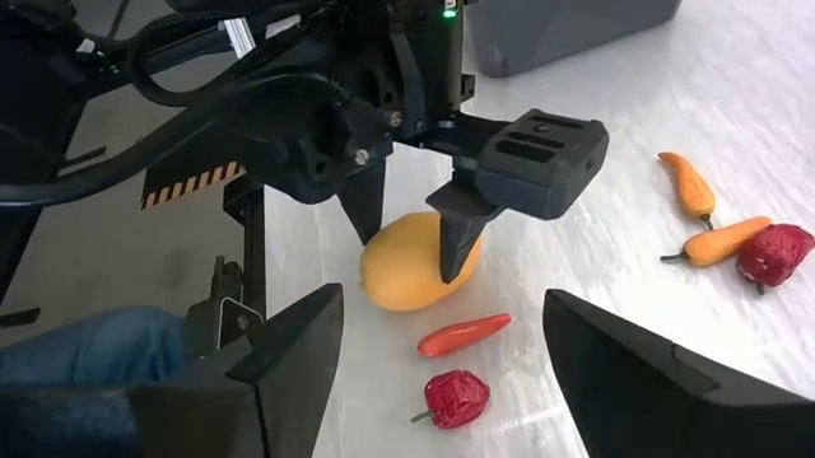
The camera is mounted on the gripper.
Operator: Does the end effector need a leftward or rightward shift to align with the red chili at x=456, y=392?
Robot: right
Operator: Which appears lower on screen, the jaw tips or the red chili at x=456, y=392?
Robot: the red chili at x=456, y=392
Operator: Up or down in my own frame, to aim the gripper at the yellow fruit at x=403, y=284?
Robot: down
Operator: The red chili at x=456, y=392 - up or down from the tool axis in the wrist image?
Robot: down
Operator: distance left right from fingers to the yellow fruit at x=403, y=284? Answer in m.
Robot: 0.014 metres left
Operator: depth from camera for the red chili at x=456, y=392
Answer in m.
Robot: about 0.221 metres
